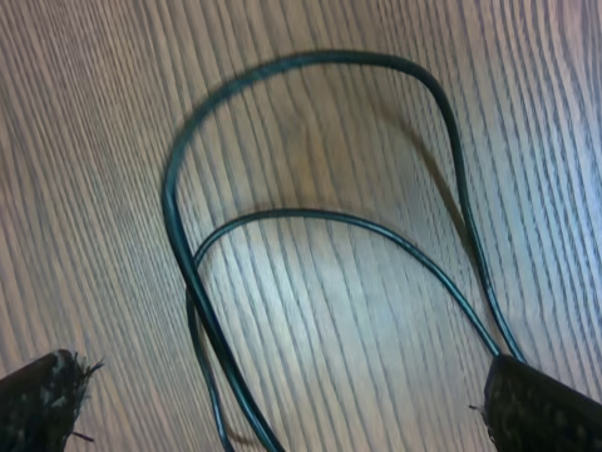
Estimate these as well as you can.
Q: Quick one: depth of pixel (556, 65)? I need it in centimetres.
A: 21.1
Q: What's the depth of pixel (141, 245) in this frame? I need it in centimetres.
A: 23.6
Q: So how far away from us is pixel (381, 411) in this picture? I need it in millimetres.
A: 245
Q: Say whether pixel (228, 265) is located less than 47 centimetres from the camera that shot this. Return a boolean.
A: true
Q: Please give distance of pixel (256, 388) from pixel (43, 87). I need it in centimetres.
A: 21.4
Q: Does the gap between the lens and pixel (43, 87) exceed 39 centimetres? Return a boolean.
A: false
